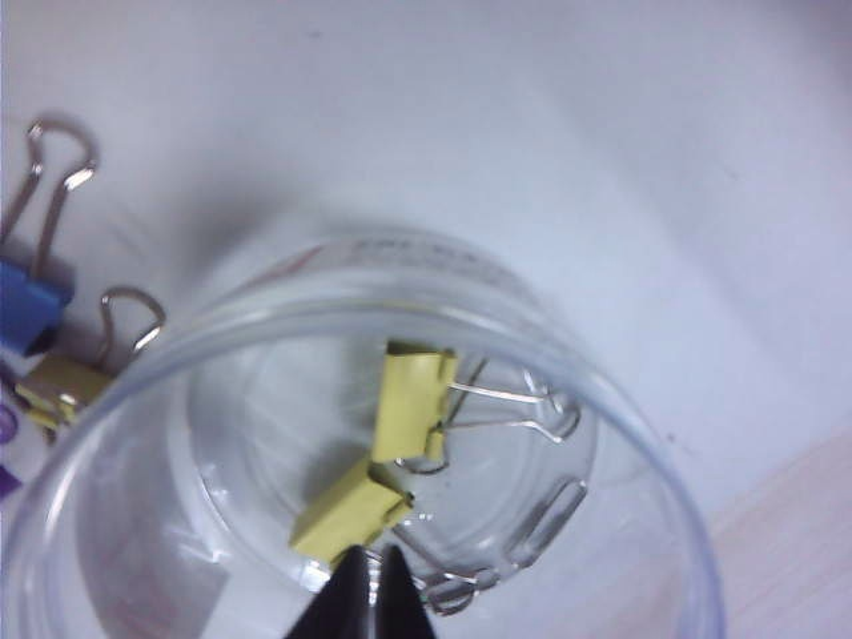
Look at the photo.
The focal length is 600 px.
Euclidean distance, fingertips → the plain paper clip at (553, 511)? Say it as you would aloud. seven centimetres
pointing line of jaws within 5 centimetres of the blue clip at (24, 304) no
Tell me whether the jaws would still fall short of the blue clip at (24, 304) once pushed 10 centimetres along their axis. no
